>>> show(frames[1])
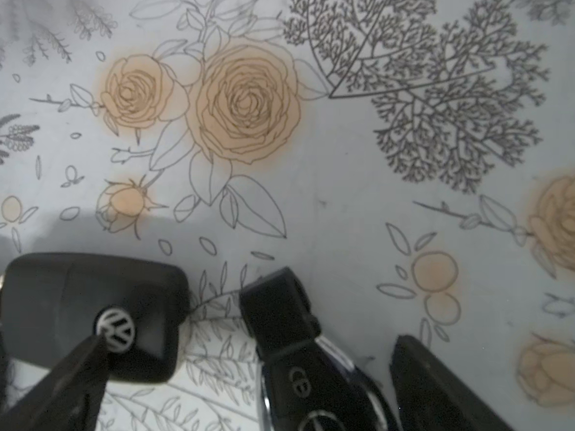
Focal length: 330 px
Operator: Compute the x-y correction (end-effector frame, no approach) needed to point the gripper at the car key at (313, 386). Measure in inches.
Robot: 0.7 right, then 0.1 down
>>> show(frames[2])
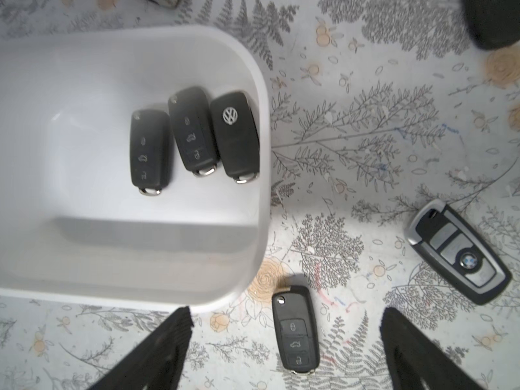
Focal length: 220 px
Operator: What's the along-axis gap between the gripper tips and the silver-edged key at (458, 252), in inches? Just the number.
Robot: 2.6
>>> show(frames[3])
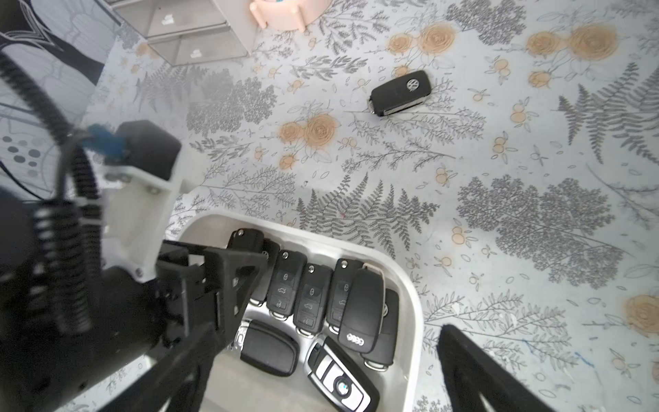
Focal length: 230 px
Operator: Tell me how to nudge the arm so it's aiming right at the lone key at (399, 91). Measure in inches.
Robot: 3.2 right, then 3.1 up
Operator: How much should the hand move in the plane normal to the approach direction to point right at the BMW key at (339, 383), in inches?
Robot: 0.5 right, then 5.8 down
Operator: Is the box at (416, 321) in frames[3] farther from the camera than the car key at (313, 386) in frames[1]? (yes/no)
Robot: yes
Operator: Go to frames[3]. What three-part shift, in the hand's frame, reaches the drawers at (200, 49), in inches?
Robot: 7.6 left, then 5.1 up, then 13.6 forward
